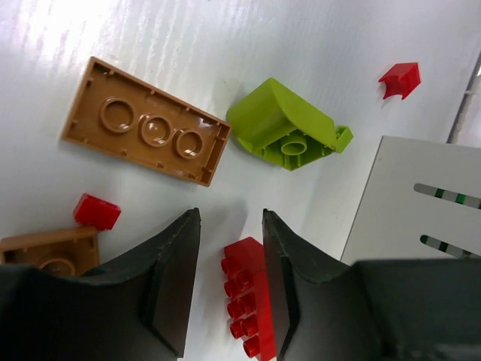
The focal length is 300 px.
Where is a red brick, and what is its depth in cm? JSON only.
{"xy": [252, 301], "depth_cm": 15.5}
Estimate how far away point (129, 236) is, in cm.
13.8
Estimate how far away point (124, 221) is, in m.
0.135
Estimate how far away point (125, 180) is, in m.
0.131
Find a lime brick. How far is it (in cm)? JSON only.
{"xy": [289, 128], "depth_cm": 13.2}
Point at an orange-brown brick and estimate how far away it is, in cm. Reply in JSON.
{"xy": [146, 129], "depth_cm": 12.3}
